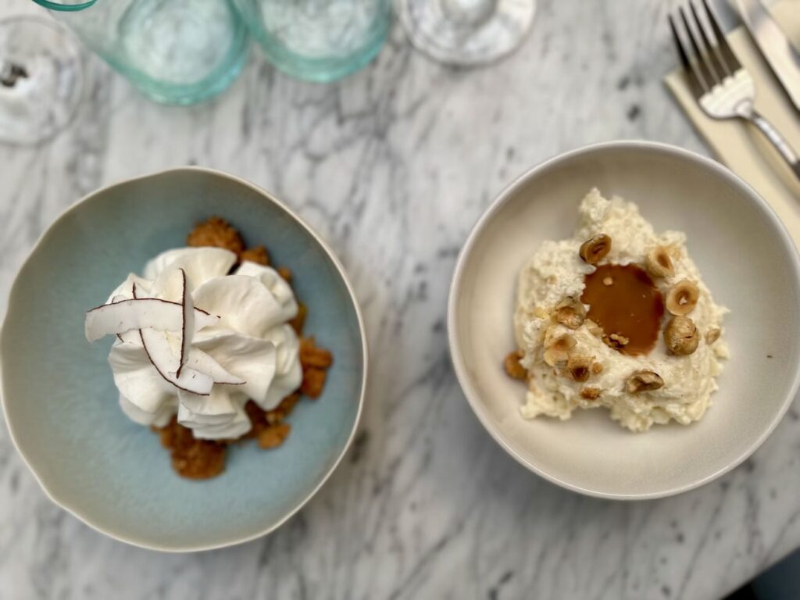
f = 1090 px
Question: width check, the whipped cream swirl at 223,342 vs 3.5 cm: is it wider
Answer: yes

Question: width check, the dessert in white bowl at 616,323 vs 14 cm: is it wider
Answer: no

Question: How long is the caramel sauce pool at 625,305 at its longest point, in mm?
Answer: From one end to the other, the caramel sauce pool at 625,305 is roughly 43 mm.

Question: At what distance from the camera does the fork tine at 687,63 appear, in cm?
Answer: Measured from the camera, the fork tine at 687,63 is 50.3 cm away.

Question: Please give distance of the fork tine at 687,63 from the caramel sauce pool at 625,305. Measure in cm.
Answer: Between the fork tine at 687,63 and the caramel sauce pool at 625,305, the distance is 11.9 cm.

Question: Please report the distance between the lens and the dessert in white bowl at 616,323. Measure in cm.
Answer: The range from the camera to the dessert in white bowl at 616,323 is 47.8 cm.

